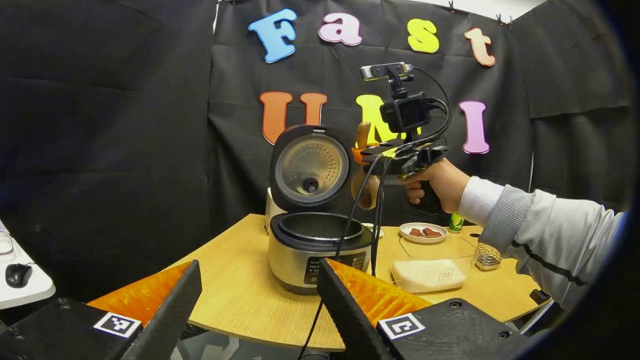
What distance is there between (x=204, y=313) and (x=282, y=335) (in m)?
0.15

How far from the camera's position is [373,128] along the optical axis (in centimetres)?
112.2

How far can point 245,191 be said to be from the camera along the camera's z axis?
1139 mm

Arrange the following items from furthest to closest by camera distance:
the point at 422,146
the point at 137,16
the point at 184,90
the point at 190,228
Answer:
the point at 190,228
the point at 184,90
the point at 137,16
the point at 422,146

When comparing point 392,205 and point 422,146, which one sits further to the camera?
point 392,205

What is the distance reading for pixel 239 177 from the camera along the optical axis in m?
1.12

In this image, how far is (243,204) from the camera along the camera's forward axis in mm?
1148

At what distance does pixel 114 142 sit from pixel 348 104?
100.5 cm

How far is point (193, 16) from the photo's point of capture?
84.3 centimetres

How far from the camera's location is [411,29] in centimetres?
104.4

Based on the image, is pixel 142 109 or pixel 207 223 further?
pixel 207 223

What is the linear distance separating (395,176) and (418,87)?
3.296 feet

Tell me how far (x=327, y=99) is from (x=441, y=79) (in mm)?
614

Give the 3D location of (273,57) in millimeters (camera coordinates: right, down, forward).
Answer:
(-215, -698, 1113)

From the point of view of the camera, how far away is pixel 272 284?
51.2cm

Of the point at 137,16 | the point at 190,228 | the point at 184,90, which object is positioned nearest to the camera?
the point at 137,16

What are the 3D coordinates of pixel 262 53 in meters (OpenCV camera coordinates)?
(-0.273, -0.738, 1.110)

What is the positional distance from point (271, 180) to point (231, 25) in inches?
44.93

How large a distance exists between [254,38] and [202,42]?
0.28m

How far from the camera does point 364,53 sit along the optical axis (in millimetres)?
1082

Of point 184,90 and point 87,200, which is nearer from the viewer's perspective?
point 87,200

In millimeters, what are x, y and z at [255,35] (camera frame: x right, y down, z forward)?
(-307, -871, 1092)

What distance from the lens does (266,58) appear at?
1115mm
